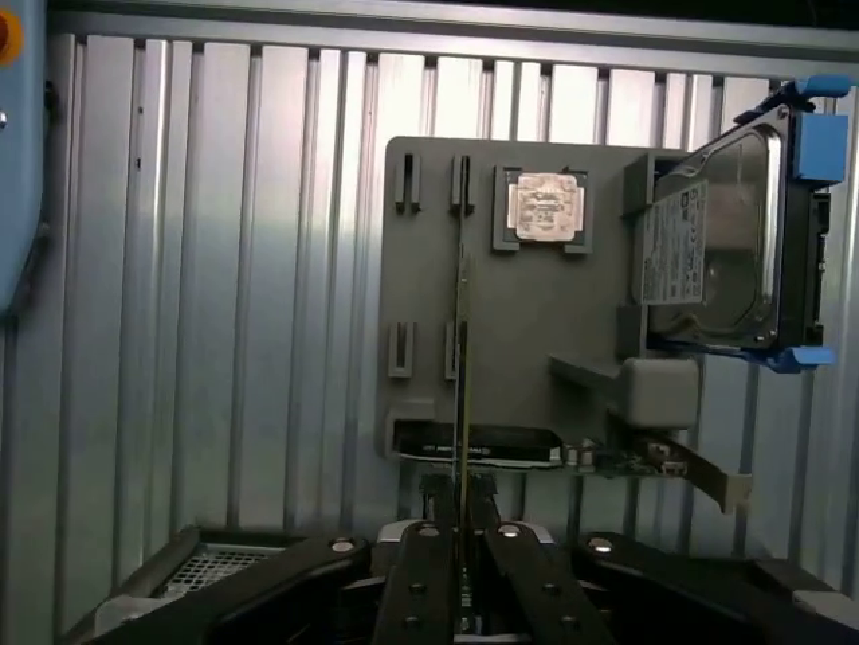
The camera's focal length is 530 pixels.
Could you tell me whether the square silver processor chip at (544,202) would fit into a gap 3.3 cm wide? (yes/no)
no

Taking depth into account, what's the distance between the square silver processor chip at (544,202) and the hard drive at (729,214)?
12.1 cm

So how far away from us is the hard drive in this picture?
23.9 cm

what is distance of the square silver processor chip at (544,202) to the camera
33.8 cm

